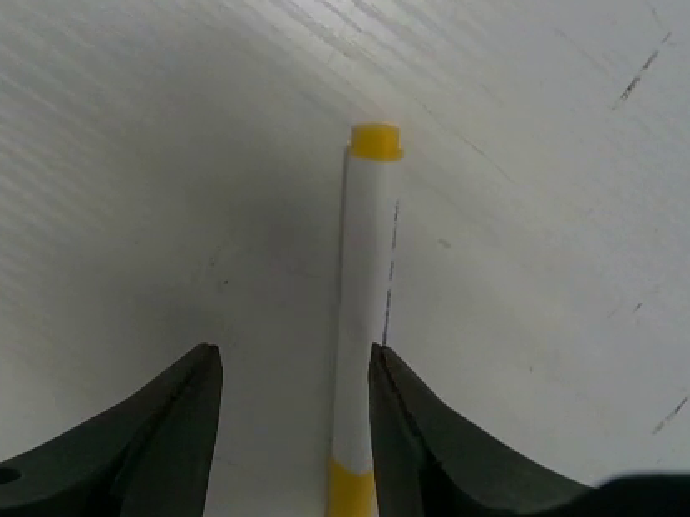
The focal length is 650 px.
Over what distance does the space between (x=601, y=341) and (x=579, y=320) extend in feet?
0.04

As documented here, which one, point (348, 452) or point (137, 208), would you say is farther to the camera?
point (348, 452)

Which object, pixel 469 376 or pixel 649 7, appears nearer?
pixel 649 7

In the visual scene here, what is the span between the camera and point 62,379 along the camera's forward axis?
0.16m

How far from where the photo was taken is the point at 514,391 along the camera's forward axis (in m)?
0.19

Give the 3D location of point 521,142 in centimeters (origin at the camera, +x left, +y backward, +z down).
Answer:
(-4.4, -16.5, -2.9)

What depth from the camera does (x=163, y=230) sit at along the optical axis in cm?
15.6

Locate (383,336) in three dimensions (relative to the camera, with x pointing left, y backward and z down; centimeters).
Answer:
(-1.0, -17.5, 2.1)

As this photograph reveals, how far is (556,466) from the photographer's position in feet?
0.66

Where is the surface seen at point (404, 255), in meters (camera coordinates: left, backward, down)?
(-0.015, -0.169, -0.001)

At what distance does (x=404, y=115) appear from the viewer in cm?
15.7

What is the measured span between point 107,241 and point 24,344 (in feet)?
0.12

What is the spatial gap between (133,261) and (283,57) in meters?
0.06

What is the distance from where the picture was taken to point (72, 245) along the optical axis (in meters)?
0.15

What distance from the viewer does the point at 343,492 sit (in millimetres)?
183

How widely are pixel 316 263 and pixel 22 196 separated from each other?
0.07 meters

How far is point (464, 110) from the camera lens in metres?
0.16

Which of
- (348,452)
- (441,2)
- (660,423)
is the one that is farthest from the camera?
(660,423)

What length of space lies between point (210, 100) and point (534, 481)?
109 mm

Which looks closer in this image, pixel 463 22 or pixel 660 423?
pixel 463 22

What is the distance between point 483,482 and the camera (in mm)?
75

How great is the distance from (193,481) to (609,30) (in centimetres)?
13.8

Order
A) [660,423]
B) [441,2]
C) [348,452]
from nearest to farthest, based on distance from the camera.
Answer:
[441,2], [348,452], [660,423]
